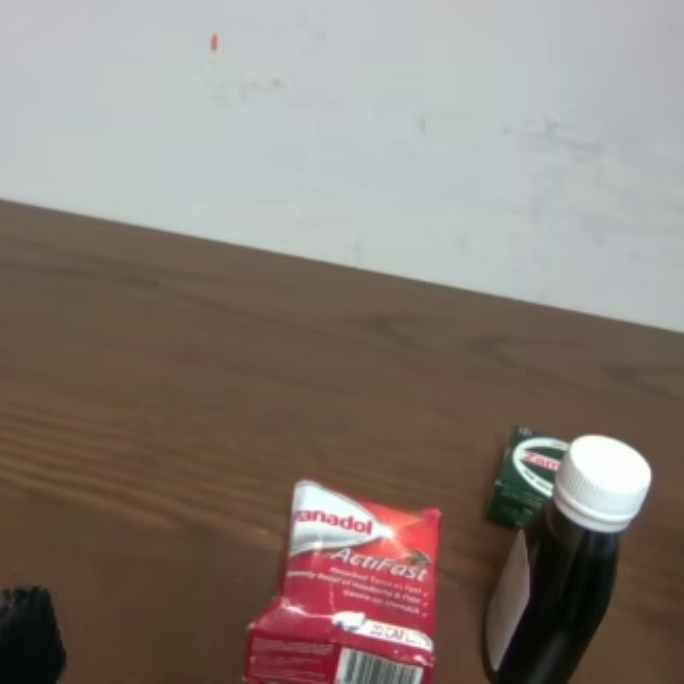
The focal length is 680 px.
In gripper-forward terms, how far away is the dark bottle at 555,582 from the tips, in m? 0.113 m
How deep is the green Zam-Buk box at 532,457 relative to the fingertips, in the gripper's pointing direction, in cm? 24.4 cm
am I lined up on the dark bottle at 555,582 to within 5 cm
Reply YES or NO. NO
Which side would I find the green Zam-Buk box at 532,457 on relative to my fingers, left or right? Right
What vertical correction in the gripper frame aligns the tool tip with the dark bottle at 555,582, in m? 0.099 m down
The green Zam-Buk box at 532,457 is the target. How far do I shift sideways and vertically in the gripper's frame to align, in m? 0.092 m right, then 0.131 m down
